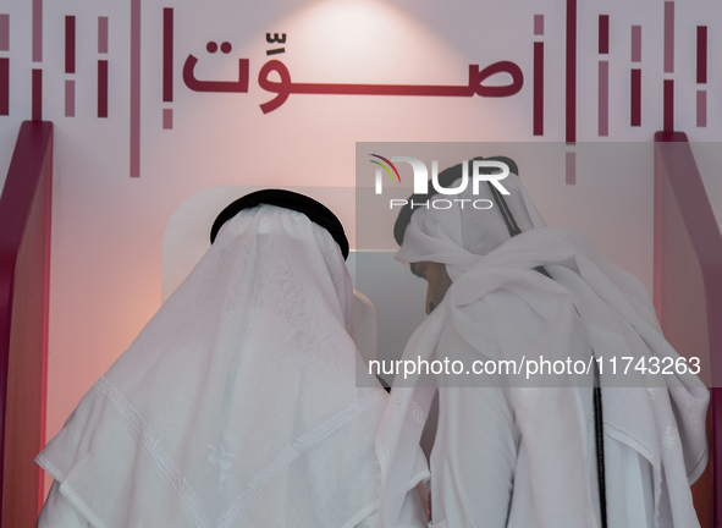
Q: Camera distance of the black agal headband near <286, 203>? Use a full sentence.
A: The distance from the camera to the black agal headband near <286, 203> is 1.48 meters.
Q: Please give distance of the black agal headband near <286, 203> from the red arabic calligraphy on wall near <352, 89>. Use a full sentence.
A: Measured in 3D, the distance from the black agal headband near <286, 203> to the red arabic calligraphy on wall near <352, 89> is 0.44 meters.
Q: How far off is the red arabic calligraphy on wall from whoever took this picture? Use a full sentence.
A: From where the picture was taken, the red arabic calligraphy on wall is about 1.85 meters away.
